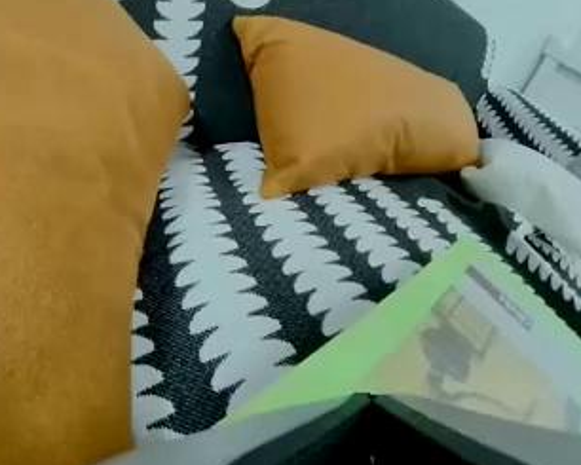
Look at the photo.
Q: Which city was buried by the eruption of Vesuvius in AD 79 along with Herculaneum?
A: Pompeii
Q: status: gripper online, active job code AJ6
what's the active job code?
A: AJ6
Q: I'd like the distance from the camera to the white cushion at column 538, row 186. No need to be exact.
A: 31 cm
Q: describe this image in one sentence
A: A wrist-camera view of a sofa with a black and white patterned cover, orange cushions on it, and a flat green-edged item near the gripper.
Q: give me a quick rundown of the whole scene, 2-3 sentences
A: The camera looks over a seat covered in black fabric with white scalloped stripes. Two orange cushions rest on it, one close on the left and one further back, with a whitish cushion-like item on the right. A flat item with a bright green edge and a printed picture is at the lower right, just above dark gripper parts at the bottom edge.
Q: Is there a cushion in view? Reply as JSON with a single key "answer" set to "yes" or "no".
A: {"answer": "yes"}
